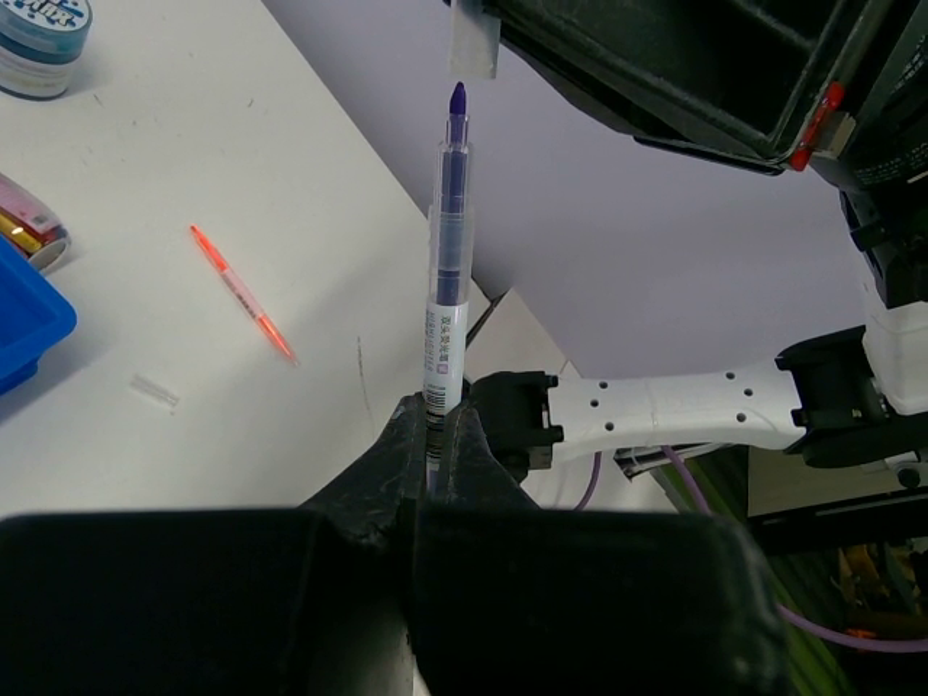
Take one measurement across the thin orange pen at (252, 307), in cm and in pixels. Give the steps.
Actual size ≈ 14.4 cm
Edge pixels: (191, 225), (296, 365)
Apparent size = √((296 - 191)² + (365 - 225)²) = 175 px
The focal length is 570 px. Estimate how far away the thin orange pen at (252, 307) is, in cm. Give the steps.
Depth = focal length × actual size / apparent size = 570 × 14.4 / 175 = 46.9 cm
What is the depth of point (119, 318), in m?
0.41
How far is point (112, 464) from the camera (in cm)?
36.8
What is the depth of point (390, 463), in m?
0.10
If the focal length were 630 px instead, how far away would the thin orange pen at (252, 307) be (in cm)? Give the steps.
Depth = focal length × actual size / apparent size = 630 × 14.4 / 175 = 51.8 cm
